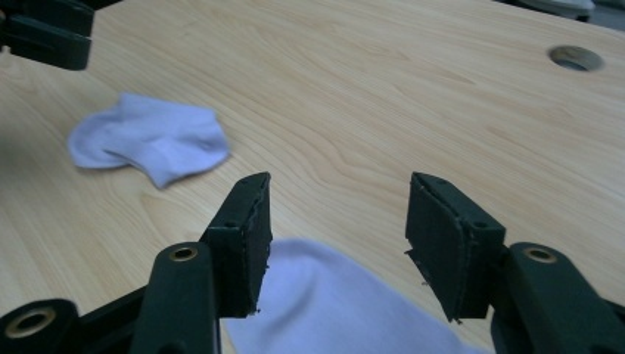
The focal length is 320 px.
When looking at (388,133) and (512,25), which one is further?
(512,25)

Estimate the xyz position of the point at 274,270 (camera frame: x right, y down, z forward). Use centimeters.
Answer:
(-2.3, 5.8, 19.6)

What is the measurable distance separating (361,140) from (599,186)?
17.2cm

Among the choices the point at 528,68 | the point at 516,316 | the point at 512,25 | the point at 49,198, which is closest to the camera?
the point at 516,316

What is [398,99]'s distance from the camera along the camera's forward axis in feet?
0.975

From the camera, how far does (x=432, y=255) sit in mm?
85

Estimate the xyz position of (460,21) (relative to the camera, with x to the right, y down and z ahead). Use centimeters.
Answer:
(18.1, -18.9, 38.6)

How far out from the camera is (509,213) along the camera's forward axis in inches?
8.52

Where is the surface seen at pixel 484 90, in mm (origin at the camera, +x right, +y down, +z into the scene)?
(162, -81, 300)

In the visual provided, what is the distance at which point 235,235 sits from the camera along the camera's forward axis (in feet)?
0.232

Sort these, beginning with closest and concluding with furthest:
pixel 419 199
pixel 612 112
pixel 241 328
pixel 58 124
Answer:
pixel 419 199 < pixel 241 328 < pixel 612 112 < pixel 58 124

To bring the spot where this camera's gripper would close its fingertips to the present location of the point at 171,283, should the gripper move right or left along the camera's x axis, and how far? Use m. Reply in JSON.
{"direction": "left", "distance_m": 0.035}

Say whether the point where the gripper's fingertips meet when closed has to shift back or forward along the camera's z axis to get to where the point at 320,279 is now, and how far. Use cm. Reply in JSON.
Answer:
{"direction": "forward", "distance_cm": 8.1}

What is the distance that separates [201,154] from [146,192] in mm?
50

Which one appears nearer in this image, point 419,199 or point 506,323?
point 506,323

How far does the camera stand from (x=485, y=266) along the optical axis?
0.070 metres

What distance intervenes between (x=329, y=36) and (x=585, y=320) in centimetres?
37.9

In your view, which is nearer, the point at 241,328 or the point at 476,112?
the point at 241,328

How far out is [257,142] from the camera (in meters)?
0.271

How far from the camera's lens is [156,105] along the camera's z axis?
28.6cm

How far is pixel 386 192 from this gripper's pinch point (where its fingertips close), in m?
0.128

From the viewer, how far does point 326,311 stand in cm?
18.1

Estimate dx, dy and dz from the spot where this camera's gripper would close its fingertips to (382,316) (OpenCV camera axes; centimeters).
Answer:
(3.1, 7.2, 6.6)

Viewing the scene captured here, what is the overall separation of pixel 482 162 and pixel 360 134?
0.319 ft

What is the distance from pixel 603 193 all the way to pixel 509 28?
0.777 ft

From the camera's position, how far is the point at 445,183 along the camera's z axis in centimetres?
9.1

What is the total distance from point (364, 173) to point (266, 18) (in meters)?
0.283
